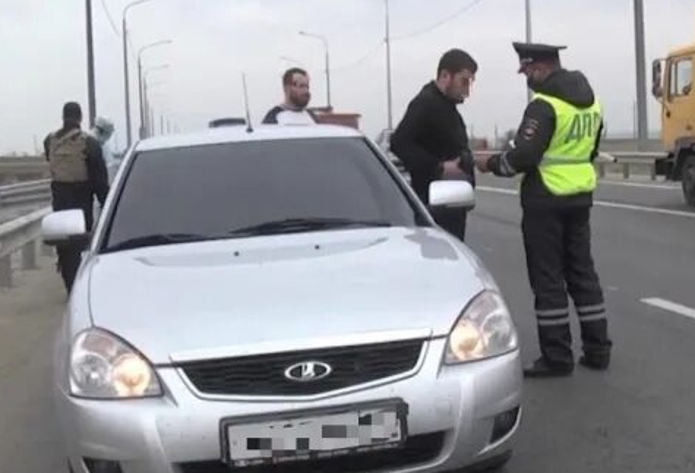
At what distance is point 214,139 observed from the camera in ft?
18.9

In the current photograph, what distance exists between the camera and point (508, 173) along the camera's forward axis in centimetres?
655

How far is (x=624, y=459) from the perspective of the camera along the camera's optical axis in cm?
496

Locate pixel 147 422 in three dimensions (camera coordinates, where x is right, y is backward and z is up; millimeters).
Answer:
(-659, -3776, -611)

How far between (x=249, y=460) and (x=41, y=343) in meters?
5.44

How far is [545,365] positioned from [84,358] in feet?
10.9

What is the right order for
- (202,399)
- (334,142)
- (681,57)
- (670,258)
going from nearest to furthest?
(202,399)
(334,142)
(670,258)
(681,57)

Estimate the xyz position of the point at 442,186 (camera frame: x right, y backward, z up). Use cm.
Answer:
(47, -562, 24)

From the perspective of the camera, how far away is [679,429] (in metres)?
5.38

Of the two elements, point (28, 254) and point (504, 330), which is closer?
point (504, 330)

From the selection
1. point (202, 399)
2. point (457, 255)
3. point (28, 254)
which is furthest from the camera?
point (28, 254)

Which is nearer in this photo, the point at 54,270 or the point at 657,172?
the point at 54,270

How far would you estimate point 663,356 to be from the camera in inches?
280

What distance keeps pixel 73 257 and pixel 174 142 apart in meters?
4.72

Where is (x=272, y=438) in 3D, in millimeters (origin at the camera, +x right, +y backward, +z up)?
(-245, -3771, -665)

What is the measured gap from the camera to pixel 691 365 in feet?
22.3

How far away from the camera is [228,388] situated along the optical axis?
3.81 meters

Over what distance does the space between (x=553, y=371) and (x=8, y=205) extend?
23567mm

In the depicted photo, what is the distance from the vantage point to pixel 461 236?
7.12m

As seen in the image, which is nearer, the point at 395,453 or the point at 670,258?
the point at 395,453

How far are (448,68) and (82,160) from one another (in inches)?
192

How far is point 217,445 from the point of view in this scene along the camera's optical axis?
375 centimetres

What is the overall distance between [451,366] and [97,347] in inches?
48.4
